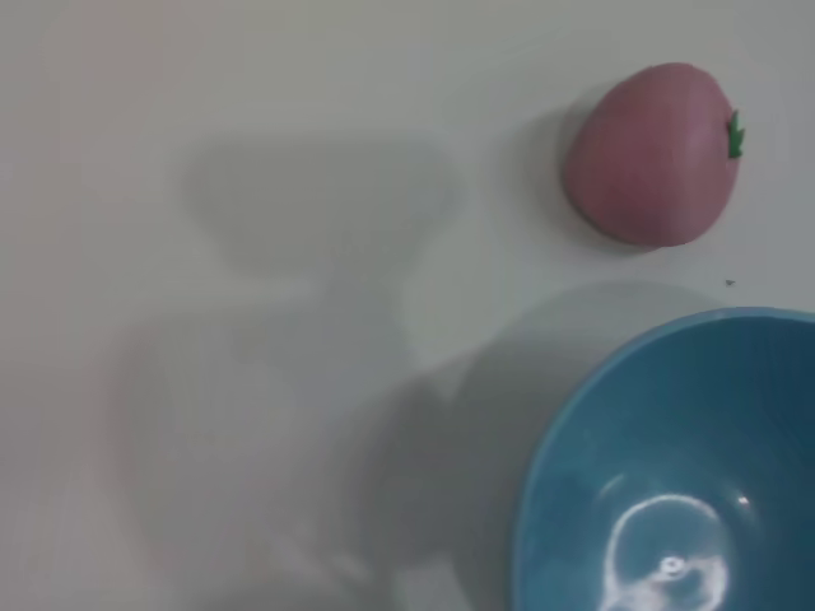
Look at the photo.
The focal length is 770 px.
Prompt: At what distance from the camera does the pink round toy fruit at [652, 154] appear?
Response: 259 millimeters.

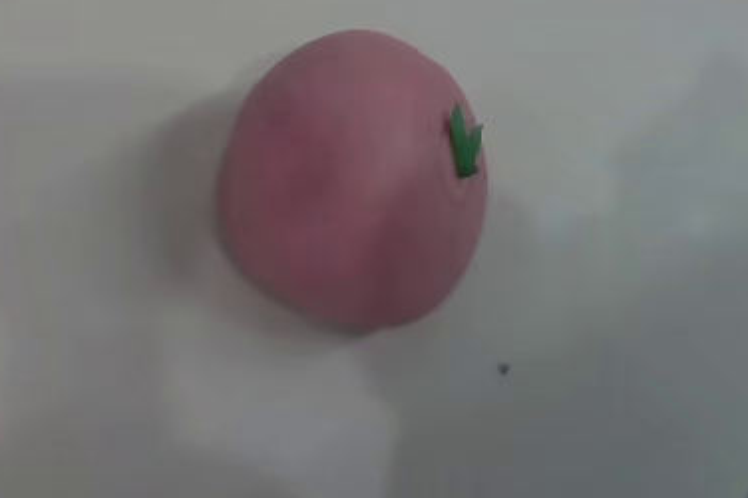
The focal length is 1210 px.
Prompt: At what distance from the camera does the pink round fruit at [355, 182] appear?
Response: 237 millimeters.

